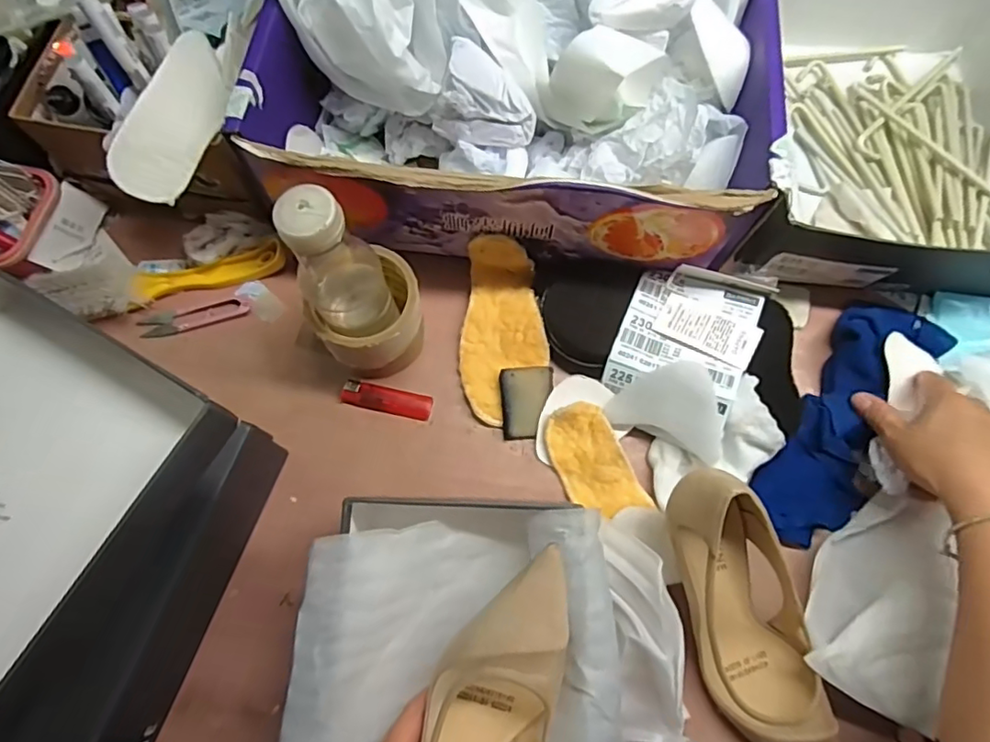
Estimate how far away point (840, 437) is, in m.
0.459
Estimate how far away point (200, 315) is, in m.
0.528
